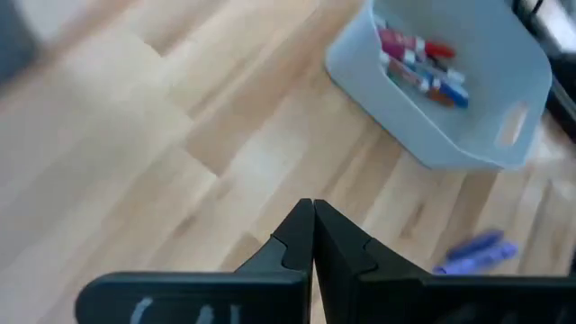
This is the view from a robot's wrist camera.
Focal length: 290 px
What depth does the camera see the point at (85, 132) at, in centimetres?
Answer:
About 19.9 cm.
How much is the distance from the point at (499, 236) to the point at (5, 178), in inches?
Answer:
The distance is about 18.2 in.
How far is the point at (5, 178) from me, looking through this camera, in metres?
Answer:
Maybe 0.180 m.
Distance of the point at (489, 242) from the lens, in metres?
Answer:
I'd say 0.334 m.
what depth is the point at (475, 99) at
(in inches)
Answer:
Estimated at 13.3 in.
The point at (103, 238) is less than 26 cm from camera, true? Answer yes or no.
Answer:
Yes
